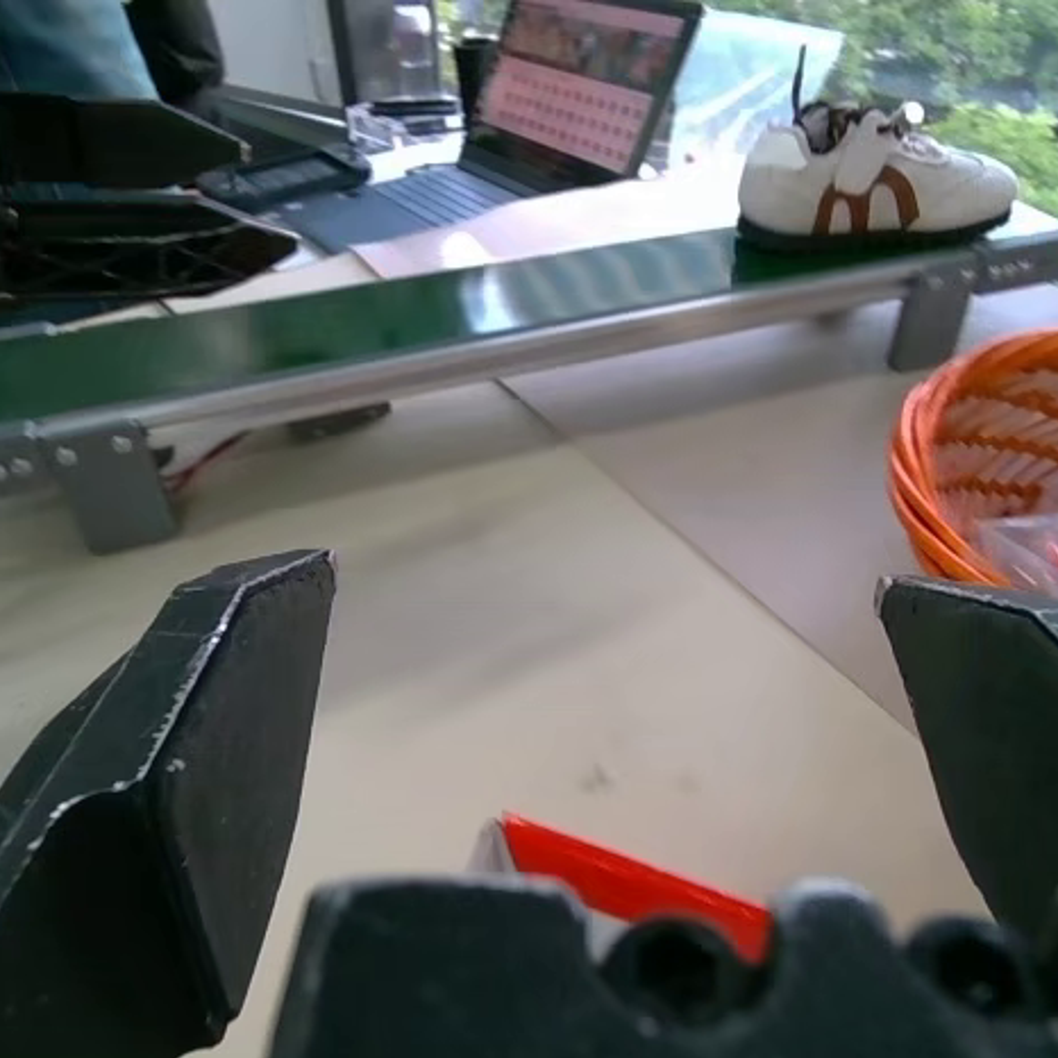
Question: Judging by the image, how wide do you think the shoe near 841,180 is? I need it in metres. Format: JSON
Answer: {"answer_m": 0.066}

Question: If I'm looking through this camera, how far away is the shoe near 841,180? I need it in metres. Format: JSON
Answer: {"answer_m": 0.464}

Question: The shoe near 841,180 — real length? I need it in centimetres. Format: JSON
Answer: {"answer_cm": 14.8}

